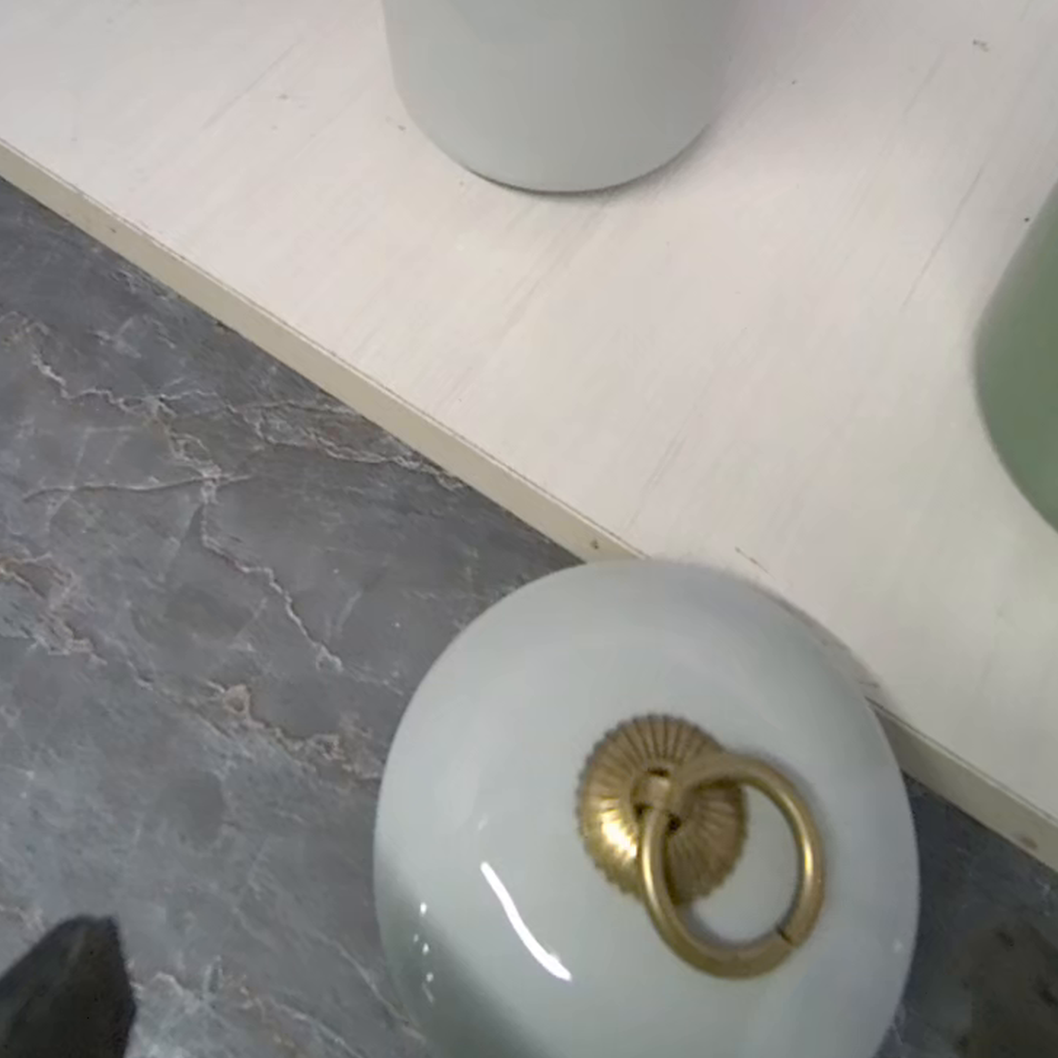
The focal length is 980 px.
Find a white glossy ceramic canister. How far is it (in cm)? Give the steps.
Pixel: (492, 1029)
Edges: (373, 871), (919, 871)
Apparent span = 919 - 373 = 546 px
True span ≈ 7.3 cm
Distance = focal length · true span / apparent span = 980 · 7.3 / 546 = 13.1 cm
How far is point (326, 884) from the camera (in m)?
0.204
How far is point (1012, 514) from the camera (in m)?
0.178
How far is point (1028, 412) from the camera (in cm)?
17.0
